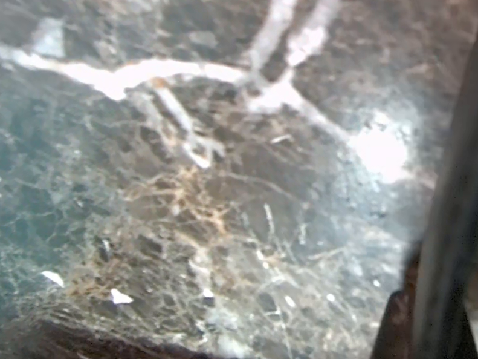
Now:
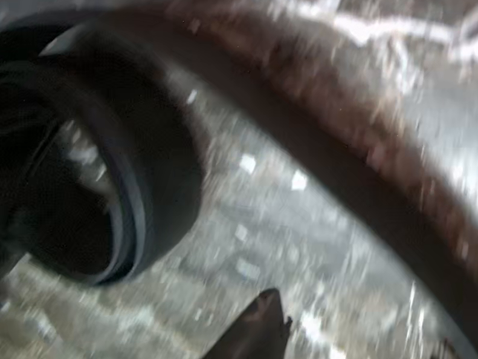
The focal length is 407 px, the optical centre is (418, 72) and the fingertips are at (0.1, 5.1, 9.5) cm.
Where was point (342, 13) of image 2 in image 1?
[75, 60]
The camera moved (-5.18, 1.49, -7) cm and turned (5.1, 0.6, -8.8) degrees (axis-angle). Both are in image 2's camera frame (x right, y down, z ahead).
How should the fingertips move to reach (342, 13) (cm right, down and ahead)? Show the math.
Match in image 1: (75, 60)
Lens distortion: small
Without the rotation = (75, 60) rotated by (-5.1, -0.6, 8.8) degrees = (72, 43)
Disparity in x = 72 - 342 = -270 px
Pixels from centre = 72 - 418 = -346 px
Depth = (focal length * move right - pixels from centre * move ahead) / disparity = (407 * (-5.18) - (-346) * (-7)) / (-270) = (-2108.26 - 2422) / (-270) = -4530.26 / (-270) = 16.8 cm
Right of the camera = (x - centre x) * depth / focal length = (342 - 418) * 16.8 / 407 = -3.1 cm
Down from the camera = (y - centre y) * depth / focal length = (13 - 72) * 16.8 / 407 = -2.4 cm
From the fingertips = (right, down, depth) - fingertips = (-3.1, -2.4, 16.8) - (0.1, 5.1, 9.5) = (-3.2, -7.5, 7.3) cm
Between the fingers? no
